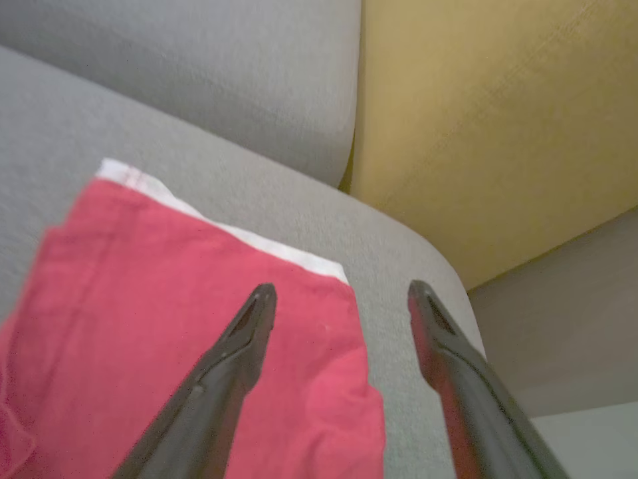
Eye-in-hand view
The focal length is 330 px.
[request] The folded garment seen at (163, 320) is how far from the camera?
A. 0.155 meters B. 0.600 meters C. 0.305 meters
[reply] A
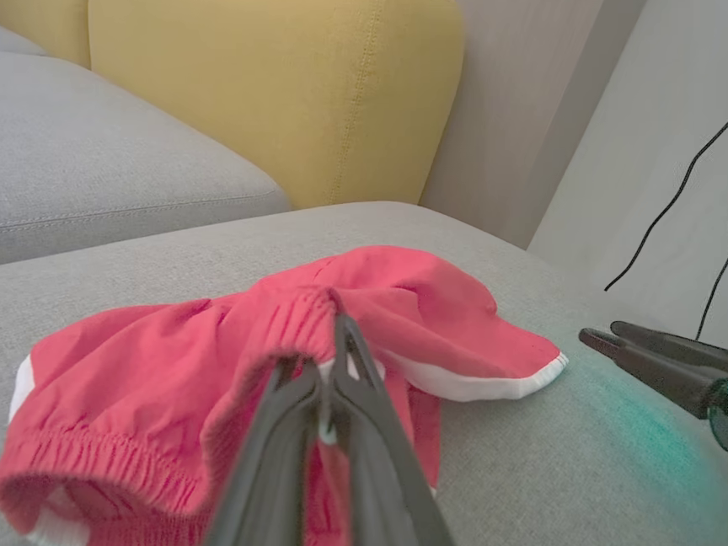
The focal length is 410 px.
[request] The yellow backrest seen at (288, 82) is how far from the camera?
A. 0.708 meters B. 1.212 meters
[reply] A
